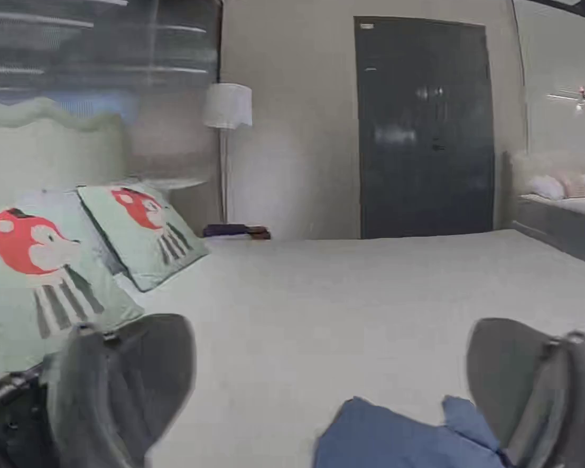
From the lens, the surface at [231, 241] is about 55.3 in away.
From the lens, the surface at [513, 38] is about 84.5 in away.
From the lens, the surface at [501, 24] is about 83.9 in away.
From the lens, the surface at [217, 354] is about 22.2 in away.
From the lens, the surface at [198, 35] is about 86.6 in away.
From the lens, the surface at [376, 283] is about 33.4 in away.
